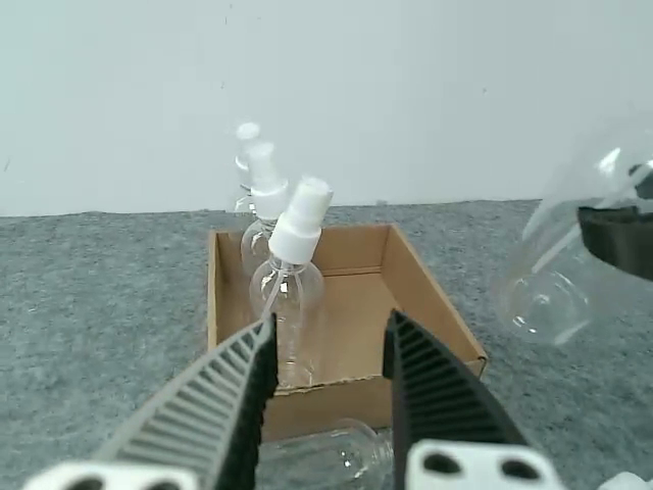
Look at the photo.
**If you measured from the camera, how much farther would the spot at pixel [154, 77] be than the spot at pixel [136, 370]? Round it. Say it as you would aloud.**
eleven centimetres

**If you measured from the camera, how much farther would the spot at pixel [325, 312] be than the spot at pixel [427, 390]? Round it. Say it as you would aloud.**
twenty-seven centimetres

**If you measured from the camera, how much farther would the spot at pixel [475, 230] be than the spot at pixel [631, 330]? Round it. Say it as you would aloud.**
thirteen centimetres

**Need depth of the spot at pixel [50, 141] from the camera. Round it. Say it as you would aloud.**
forty-four centimetres

